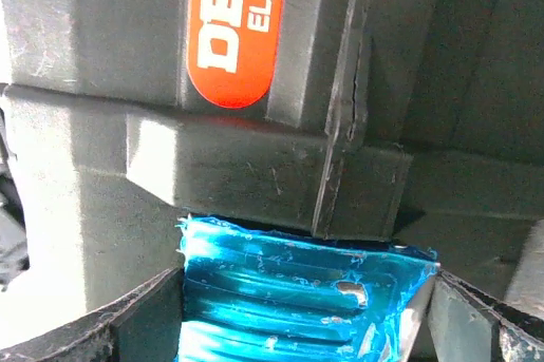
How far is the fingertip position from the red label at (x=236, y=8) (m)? 0.089 m.
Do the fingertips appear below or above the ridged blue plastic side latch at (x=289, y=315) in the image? Above.
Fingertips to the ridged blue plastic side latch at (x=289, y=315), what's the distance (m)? 0.015 m.
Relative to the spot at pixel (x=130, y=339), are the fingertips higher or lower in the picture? Higher.
